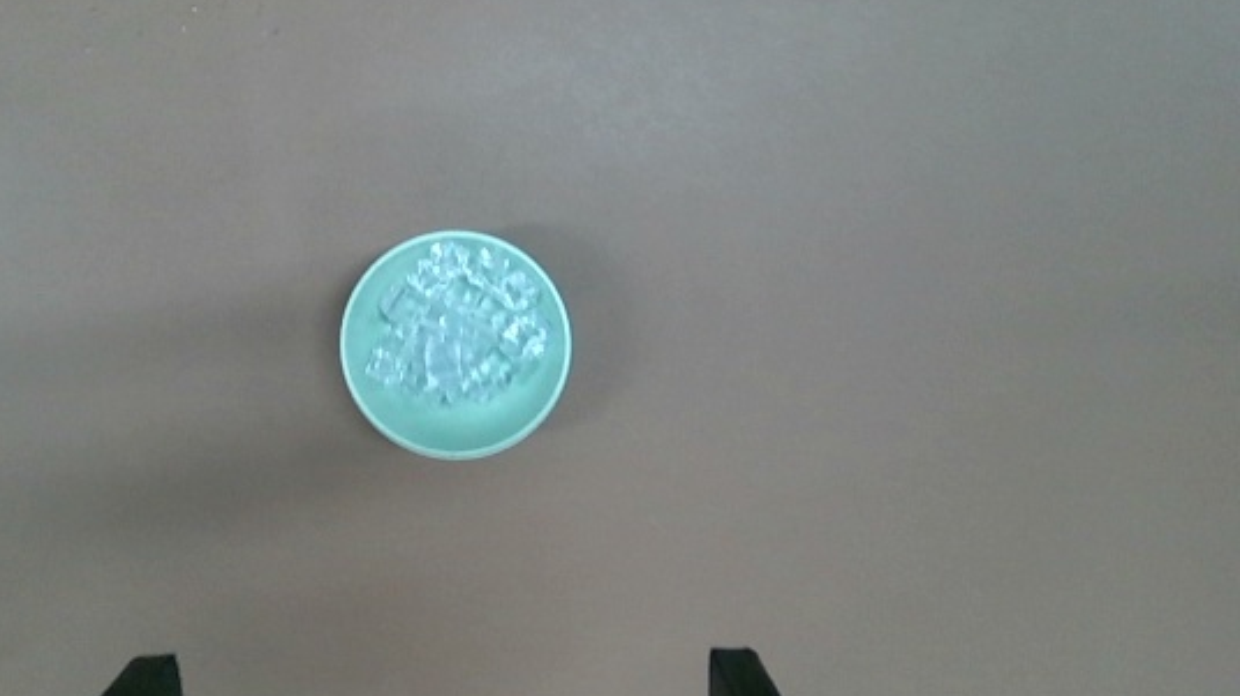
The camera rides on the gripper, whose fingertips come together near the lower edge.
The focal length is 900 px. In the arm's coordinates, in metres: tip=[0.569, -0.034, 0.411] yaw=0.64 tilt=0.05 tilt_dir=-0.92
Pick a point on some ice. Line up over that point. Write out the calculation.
Ice: at (449, 324)
Spot straight below the gripper: (480, 336)
Error right in the image ≈ -0.018 m
Error up in the image ≈ 0.007 m
Image right, in the arm's axes = (cos(yaw), sin(yaw)) = (cos(0.64), sin(0.64)) = (0.802, 0.597)
Image up, in the arm's axes = (-sin(yaw), cos(yaw)) = (-0.597, 0.802)
Move = error right × image right + error up × image up = -0.018 × (0.802, 0.597) + 0.007 × (-0.597, 0.802) = (-0.019, -0.005) m
Target = tip + move = (0.569, -0.034) + (-0.019, -0.005) = (0.550, -0.039) m
Length of the move = √((-0.019)² + (-0.005)²) = 0.01965 m
Lined up before moving (within 0.02 m)? 0.01965 < 0.02, so yes
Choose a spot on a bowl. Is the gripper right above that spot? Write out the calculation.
Bowl: at (456, 440)
Spot straight below the gripper: (480, 336)
Error right in the image ≈ -0.015 m
Error up in the image ≈ -0.061 m
Image right, in the arm's axes = (cos(yaw), sin(yaw)) = (cos(0.64), sin(0.64)) = (0.802, 0.597)
Image up, in the arm's axes = (-sin(yaw), cos(yaw)) = (-0.597, 0.802)
Move = error right × image right + error up × image up = -0.015 × (0.802, 0.597) + (-0.061) × (-0.597, 0.802) = (0.024, -0.058) m
Target = tip + move = (0.569, -0.034) + (0.024, -0.058) = (0.593, -0.092) m
Length of the move = √(0.024² + (-0.058)²) = 0.063 m
Lined up (within 0.02 m)? 0.063 ≥ 0.02, so no
